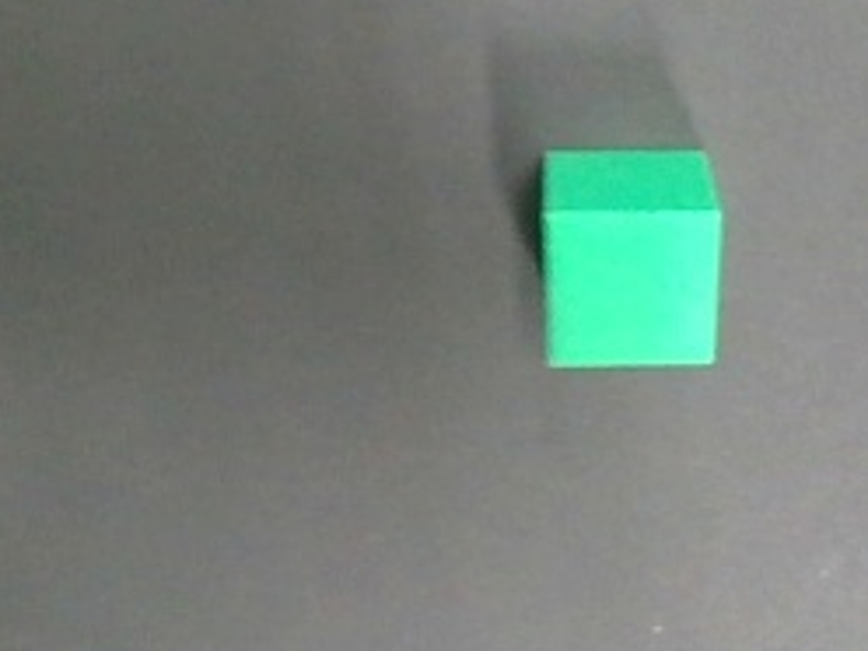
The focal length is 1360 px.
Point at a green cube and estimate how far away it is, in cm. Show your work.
Pixel: (631, 215)
Edge pixels: (631, 152), (631, 365)
Span in pixels = 365 - 152 = 213 px
Real span ~ 4.6 cm
Depth = focal length * real span / span in pixels = 1360 * 4.6 / 213 = 29.4 cm
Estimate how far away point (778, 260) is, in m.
0.311
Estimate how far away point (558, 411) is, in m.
0.331
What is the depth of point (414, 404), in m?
0.328
